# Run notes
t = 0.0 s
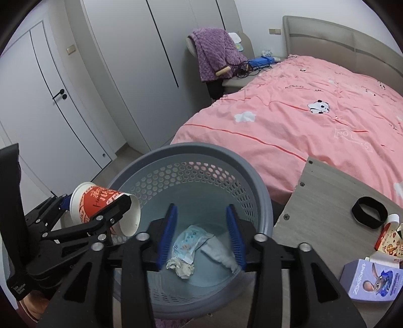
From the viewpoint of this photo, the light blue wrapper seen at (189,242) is 361 mm away.
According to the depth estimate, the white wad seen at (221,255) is 335 mm from the camera.
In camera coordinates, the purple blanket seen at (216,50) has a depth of 889 mm.
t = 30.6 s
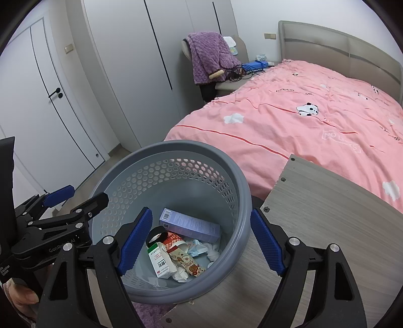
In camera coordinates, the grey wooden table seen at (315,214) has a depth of 156 mm.
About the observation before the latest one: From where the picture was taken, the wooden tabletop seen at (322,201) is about 158 mm away.
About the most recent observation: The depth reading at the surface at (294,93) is 570 mm.
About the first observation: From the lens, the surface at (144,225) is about 302 mm away.
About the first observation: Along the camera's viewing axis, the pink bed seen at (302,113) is 405 mm out.
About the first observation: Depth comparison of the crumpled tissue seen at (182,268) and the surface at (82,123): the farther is the surface at (82,123).
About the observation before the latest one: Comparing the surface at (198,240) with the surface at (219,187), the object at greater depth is the surface at (198,240).
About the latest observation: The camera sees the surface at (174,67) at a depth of 1176 mm.
